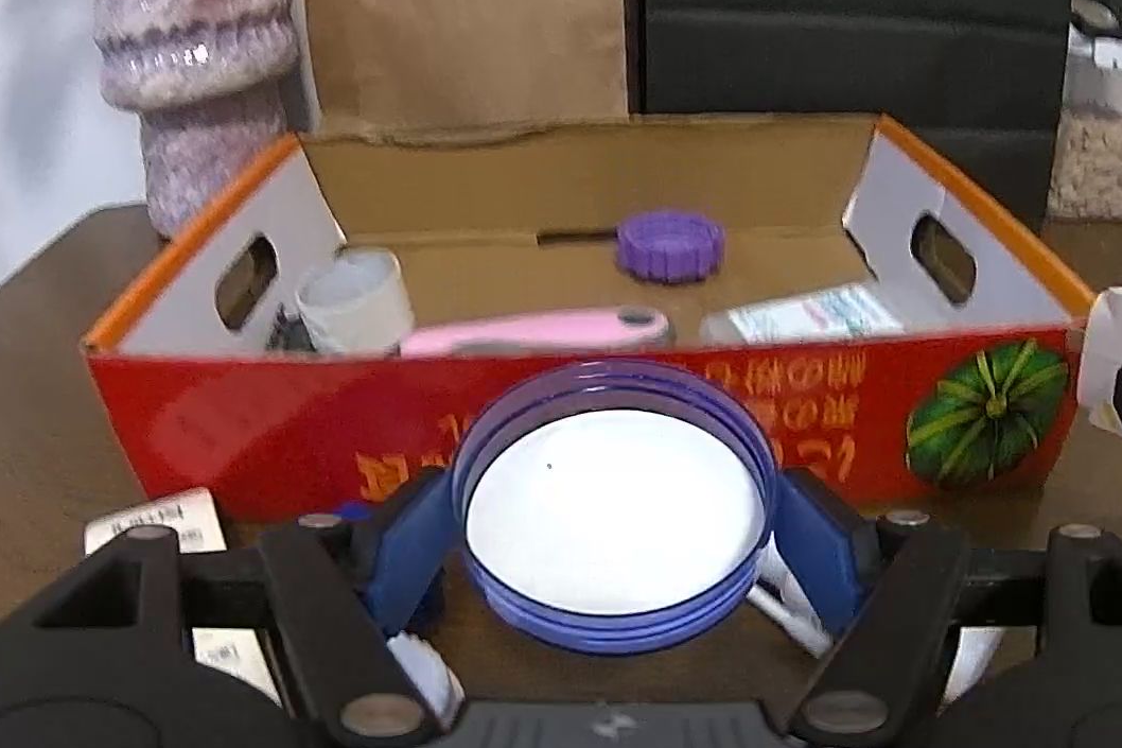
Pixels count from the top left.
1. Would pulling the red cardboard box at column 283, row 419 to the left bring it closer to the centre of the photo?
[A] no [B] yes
[A]
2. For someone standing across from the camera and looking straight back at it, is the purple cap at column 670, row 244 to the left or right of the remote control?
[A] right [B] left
[B]
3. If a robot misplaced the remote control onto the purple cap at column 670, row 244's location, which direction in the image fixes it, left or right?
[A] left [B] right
[A]
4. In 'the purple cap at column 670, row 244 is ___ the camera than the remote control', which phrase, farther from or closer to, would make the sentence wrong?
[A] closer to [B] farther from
[A]
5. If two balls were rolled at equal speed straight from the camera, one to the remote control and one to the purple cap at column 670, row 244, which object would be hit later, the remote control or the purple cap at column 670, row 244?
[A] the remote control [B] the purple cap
[B]
